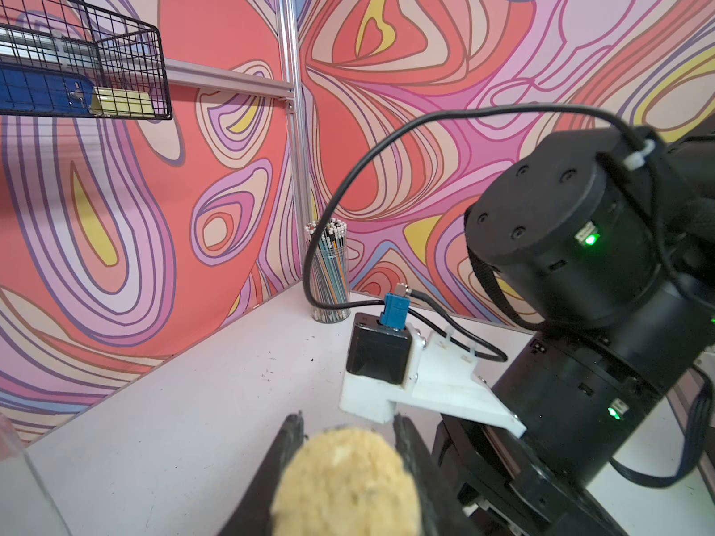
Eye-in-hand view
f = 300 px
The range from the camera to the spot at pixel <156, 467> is 35 centimetres.
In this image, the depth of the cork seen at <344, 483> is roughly 7 centimetres.
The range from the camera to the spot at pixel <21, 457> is 18 centimetres.
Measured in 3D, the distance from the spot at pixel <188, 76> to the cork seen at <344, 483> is 64 centimetres.
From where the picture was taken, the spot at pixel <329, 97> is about 70 centimetres away.
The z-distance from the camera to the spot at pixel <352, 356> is 16 centimetres.
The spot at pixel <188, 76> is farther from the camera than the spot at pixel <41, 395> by 10 centimetres.
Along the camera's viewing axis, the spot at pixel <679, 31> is 41 centimetres out.
